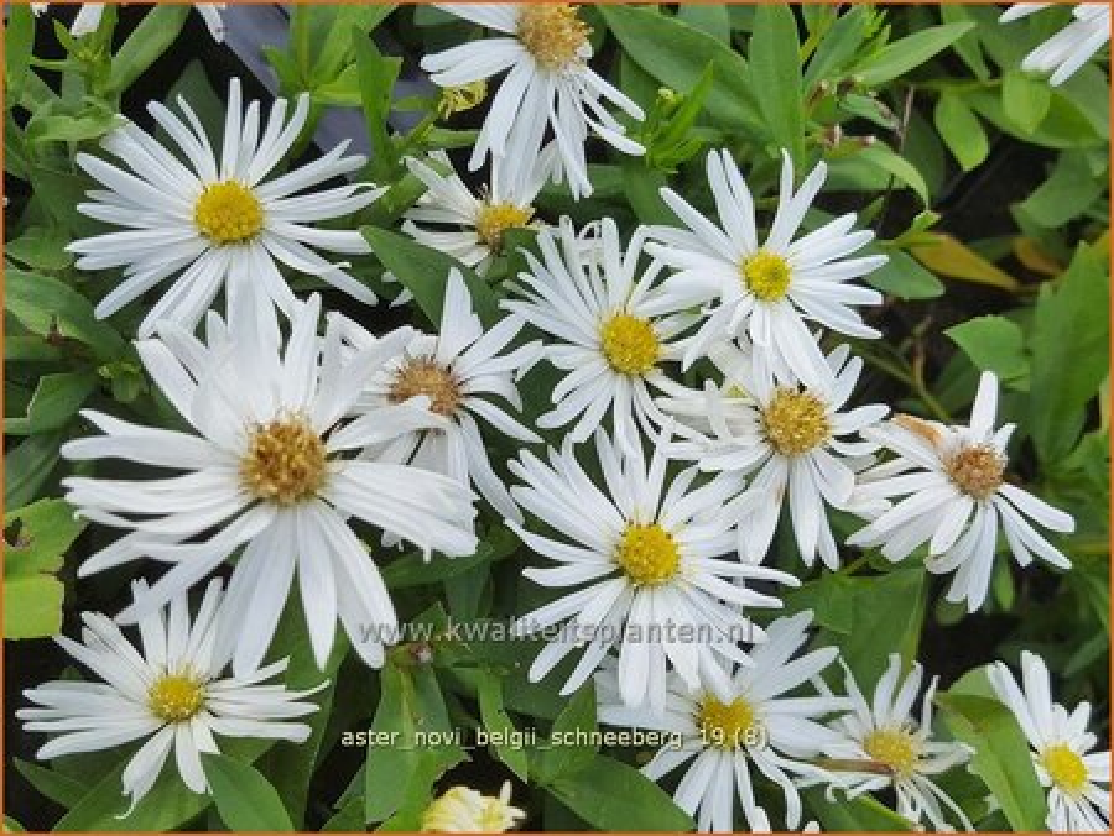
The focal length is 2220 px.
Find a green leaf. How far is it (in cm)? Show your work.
Position in the image: (409, 745)
Edge pixels: (394, 814), (419, 669)
Size in the image = √((419 − 394)² + (814 − 669)²) = 147 px
True size ≈ 1.8 cm
Distance from the camera = focal length × true size / size in the image = 2220 × 1.8 / 147 = 27.2 cm
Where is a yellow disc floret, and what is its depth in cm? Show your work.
Position in the image: (283, 461)
Edge pixels: (261, 498), (308, 421)
Size in the image = √((308 − 261)² + (498 − 421)²) = 90 px
True size ≈ 1.0 cm
Distance from the camera = focal length × true size / size in the image = 2220 × 1.0 / 90 = 24.7 cm
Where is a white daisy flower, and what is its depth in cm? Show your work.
Position in the image: (271, 483)
Edge pixels: (82, 414), (469, 552)
Size in the image = √((469 − 82)² + (552 − 414)²) = 411 px
True size ≈ 4.6 cm
Distance from the camera = focal length × true size / size in the image = 2220 × 4.6 / 411 = 24.8 cm
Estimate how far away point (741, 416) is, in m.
0.282
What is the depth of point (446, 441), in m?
0.272
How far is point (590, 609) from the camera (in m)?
0.269
